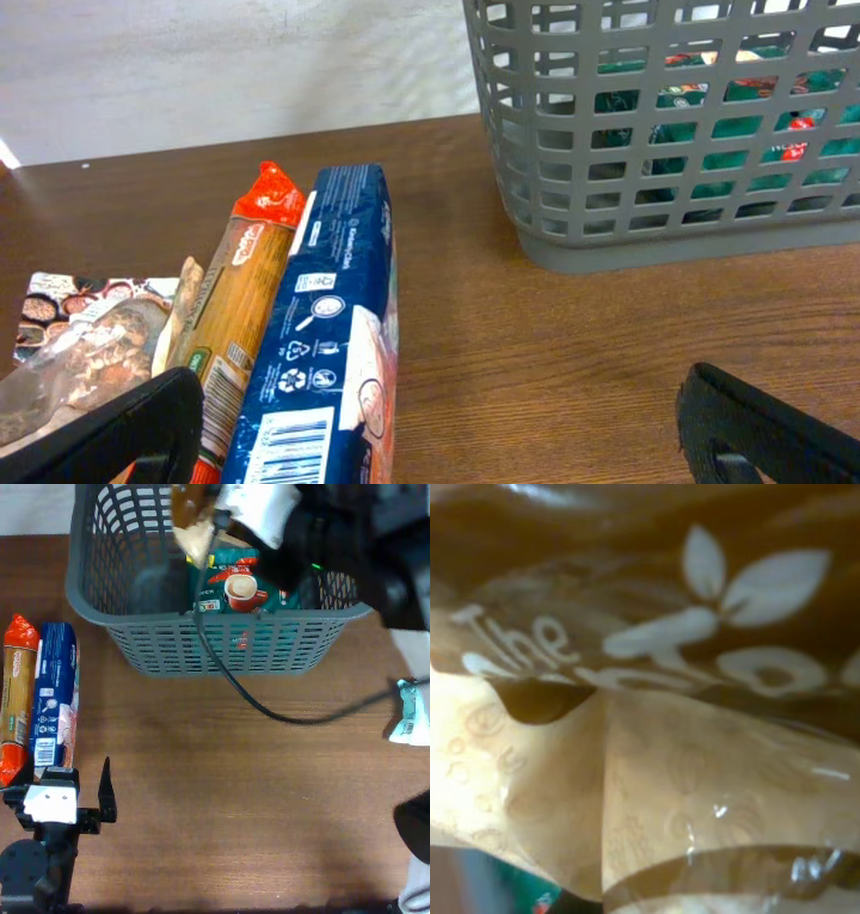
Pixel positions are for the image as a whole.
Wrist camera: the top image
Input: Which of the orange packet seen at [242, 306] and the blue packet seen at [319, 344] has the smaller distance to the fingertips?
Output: the blue packet
